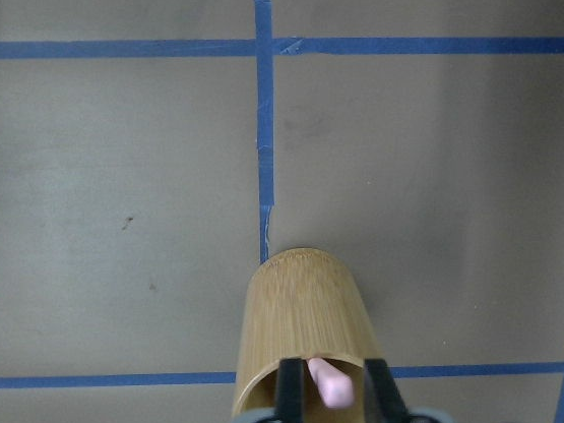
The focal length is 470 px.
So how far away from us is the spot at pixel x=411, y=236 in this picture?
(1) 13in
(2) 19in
1
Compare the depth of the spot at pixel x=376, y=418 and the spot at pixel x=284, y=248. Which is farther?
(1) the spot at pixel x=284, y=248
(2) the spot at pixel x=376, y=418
1
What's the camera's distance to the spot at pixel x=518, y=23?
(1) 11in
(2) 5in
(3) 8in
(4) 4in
1
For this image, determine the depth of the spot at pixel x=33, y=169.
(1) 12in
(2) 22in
1
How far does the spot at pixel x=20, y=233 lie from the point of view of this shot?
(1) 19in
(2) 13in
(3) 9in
2
